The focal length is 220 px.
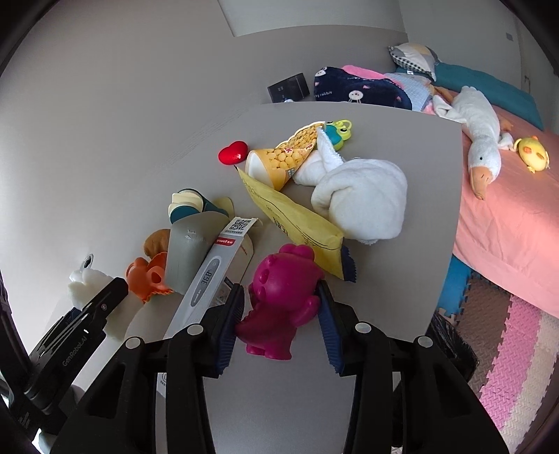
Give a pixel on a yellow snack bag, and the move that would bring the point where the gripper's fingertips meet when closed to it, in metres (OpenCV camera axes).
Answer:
(283, 157), offset (0.002, -0.111, 0.067)

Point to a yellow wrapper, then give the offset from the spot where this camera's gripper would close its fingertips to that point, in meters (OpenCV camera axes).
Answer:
(297, 223), offset (0.011, -0.044, 0.015)

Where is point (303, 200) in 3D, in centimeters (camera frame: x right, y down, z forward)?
(2.4, -3.4, 21.3)

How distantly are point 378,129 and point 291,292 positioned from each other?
284 mm

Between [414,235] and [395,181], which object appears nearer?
[395,181]

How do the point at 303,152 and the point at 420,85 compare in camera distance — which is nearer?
the point at 303,152

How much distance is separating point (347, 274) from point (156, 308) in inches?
7.13

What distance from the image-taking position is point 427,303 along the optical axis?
4.58 inches

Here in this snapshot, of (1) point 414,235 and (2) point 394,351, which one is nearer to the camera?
(2) point 394,351

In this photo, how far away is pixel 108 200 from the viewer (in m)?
0.326

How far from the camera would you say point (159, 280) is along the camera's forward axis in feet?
0.582

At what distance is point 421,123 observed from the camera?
249 mm

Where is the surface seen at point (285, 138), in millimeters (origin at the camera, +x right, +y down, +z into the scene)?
(10, -151, 314)

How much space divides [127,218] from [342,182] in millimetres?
384

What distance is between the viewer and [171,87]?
32.8cm

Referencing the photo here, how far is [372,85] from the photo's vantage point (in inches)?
17.65

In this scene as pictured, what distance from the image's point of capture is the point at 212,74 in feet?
1.235

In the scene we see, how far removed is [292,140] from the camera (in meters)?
0.239

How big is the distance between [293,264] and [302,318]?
27mm
